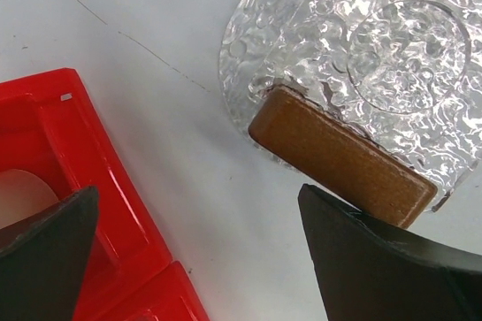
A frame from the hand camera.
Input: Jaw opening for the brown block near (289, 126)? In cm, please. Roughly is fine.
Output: 2cm
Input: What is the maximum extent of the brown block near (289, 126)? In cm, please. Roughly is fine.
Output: 6cm
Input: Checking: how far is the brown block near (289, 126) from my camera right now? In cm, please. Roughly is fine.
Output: 11cm
